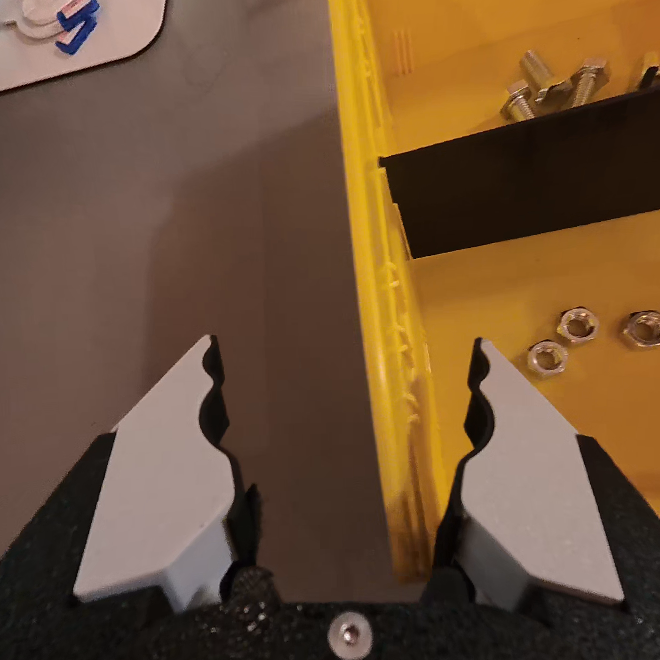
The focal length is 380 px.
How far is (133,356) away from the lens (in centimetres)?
24.7

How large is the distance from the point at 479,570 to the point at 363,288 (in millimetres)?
72

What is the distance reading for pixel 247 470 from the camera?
201mm

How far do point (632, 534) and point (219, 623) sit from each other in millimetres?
69

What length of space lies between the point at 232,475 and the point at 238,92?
0.30 meters

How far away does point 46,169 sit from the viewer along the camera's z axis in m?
0.33

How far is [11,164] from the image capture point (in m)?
0.35

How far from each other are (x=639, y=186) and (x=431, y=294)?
0.10 meters

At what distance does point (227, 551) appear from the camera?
6.6 cm

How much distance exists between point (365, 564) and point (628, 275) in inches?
7.51

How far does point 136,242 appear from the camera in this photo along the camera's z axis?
27.9 centimetres

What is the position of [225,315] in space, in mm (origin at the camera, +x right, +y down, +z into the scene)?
(-64, -6, 239)

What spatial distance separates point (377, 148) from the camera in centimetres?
15.6

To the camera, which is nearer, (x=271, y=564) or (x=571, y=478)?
(x=571, y=478)

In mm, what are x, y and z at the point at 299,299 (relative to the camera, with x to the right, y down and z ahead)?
(-17, -16, 229)

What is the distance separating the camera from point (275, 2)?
321mm

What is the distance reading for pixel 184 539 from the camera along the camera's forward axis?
0.06 meters

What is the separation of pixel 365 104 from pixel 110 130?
0.870 ft

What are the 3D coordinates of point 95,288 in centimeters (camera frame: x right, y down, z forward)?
(-16.2, -2.5, 27.5)
